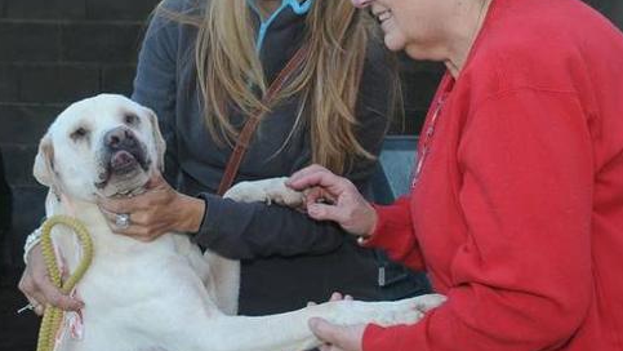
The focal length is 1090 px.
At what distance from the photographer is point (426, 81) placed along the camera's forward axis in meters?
7.10

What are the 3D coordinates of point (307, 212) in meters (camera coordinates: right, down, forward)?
(-0.01, 0.08, 2.52)

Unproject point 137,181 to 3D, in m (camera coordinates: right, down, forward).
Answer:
(-0.40, 0.01, 2.46)

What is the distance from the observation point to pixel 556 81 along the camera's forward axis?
65.2 inches

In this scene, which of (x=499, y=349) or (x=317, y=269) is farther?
(x=317, y=269)

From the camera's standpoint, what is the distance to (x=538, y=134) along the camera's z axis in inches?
64.6

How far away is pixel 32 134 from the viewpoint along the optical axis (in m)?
6.92

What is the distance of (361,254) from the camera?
2744 mm

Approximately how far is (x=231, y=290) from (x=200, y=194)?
0.90 ft

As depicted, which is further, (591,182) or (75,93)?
(75,93)

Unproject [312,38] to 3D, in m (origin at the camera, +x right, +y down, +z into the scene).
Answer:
(0.00, -0.33, 2.61)

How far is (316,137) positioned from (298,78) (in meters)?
0.15

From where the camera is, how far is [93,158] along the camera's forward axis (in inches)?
97.9

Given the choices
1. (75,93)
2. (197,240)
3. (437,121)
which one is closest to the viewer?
(437,121)

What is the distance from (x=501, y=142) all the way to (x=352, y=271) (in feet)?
3.59

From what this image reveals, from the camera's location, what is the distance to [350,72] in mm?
2571

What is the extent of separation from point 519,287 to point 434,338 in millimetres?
195

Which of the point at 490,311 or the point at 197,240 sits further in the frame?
the point at 197,240

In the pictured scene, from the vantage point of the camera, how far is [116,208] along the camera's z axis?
2.40m

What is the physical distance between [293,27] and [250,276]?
62 cm

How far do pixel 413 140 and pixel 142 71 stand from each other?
339 centimetres

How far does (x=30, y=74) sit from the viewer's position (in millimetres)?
6850

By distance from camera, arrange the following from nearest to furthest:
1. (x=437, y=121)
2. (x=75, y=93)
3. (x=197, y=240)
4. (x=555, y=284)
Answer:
(x=555, y=284), (x=437, y=121), (x=197, y=240), (x=75, y=93)
